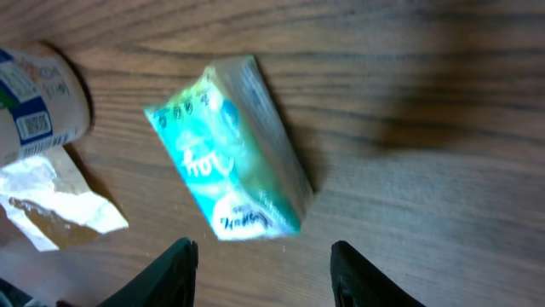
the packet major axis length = 7.0 cm.
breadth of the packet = 4.9 cm.
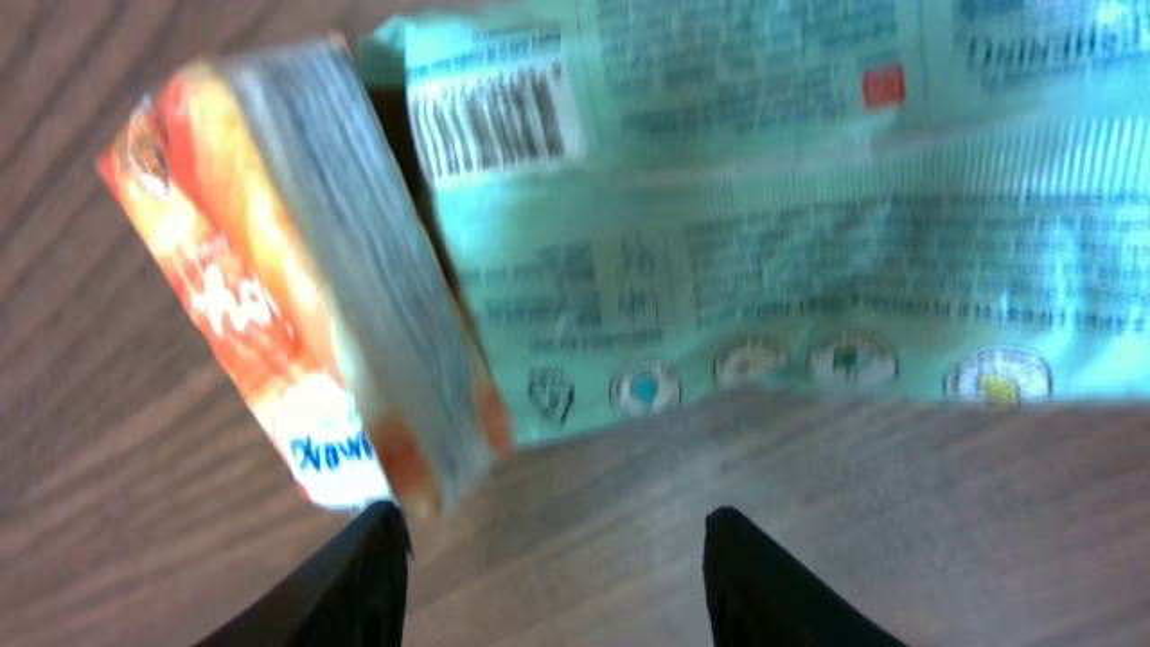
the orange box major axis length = 6.7 cm.
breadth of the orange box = 4.0 cm.
